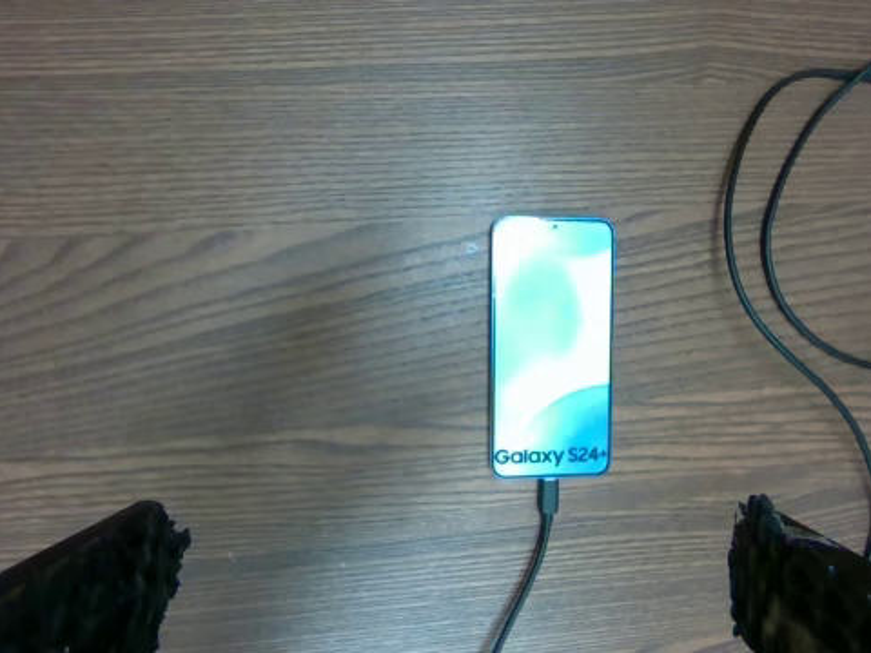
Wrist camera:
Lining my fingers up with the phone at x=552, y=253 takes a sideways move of 0.054 m to the right.
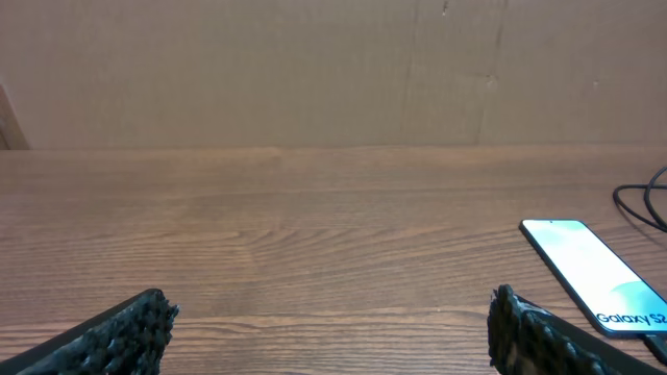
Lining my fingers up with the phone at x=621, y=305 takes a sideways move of 0.256 m to the right.
